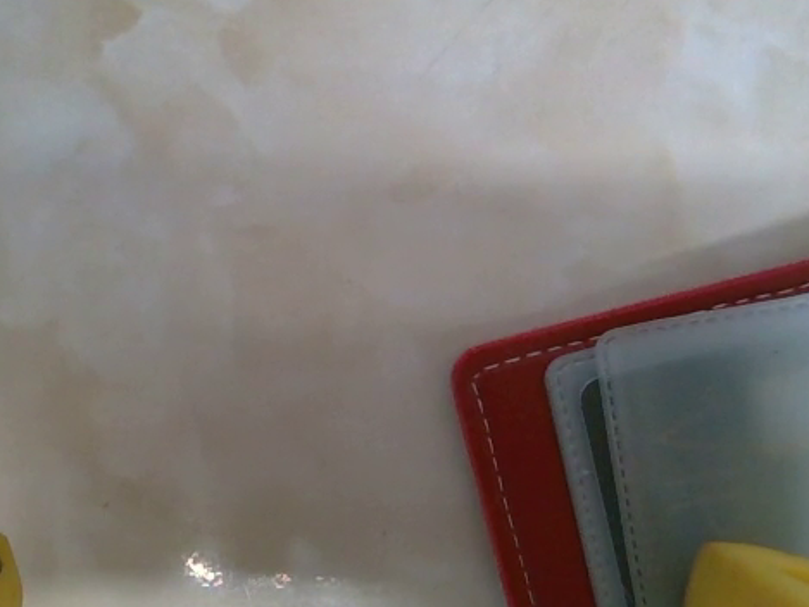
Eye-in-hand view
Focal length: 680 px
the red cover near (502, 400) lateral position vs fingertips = 2.2 centimeters to the right
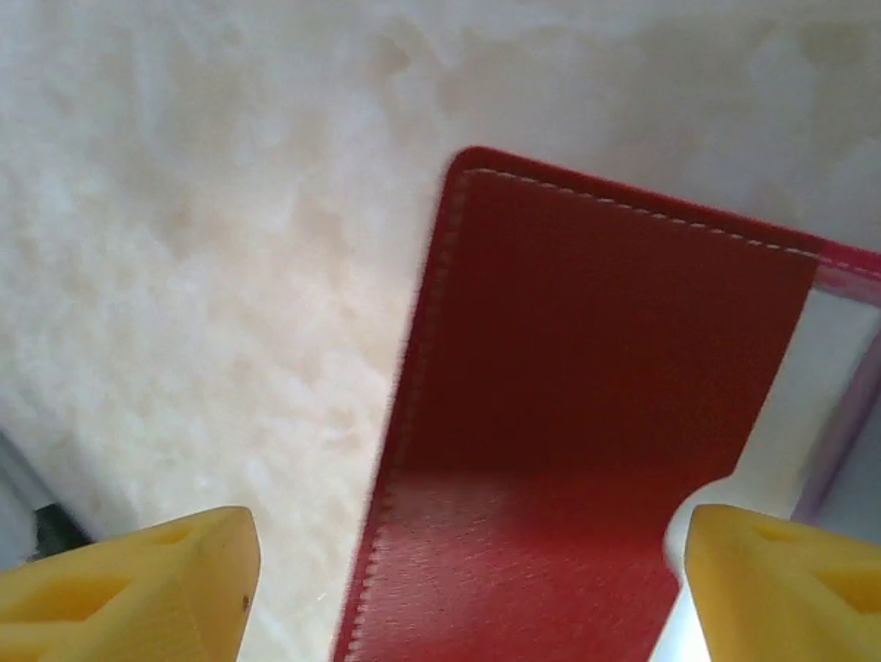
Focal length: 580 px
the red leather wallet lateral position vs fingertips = 2.0 centimeters to the right
